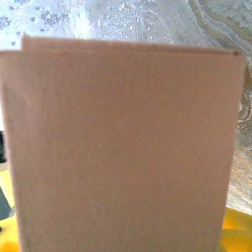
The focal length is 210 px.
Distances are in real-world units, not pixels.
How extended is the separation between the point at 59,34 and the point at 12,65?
637mm

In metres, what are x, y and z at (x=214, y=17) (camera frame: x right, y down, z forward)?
(0.039, -0.048, 0.089)

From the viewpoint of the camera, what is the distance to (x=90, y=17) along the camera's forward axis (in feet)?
0.924

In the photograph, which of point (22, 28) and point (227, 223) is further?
point (22, 28)

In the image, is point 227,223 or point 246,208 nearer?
point 227,223

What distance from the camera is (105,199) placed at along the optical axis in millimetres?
50

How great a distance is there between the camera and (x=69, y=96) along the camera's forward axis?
0.144ft

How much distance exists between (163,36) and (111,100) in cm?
10.3

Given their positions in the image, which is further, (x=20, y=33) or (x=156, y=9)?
(x=20, y=33)

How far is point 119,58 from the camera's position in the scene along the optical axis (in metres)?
0.044

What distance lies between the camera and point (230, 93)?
0.157 feet

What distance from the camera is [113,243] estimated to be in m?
0.052

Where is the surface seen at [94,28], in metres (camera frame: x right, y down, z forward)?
(-0.042, -0.130, 0.275)

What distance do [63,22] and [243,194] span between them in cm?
59.0

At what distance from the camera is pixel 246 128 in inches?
3.43

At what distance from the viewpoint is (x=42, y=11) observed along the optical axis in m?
0.575
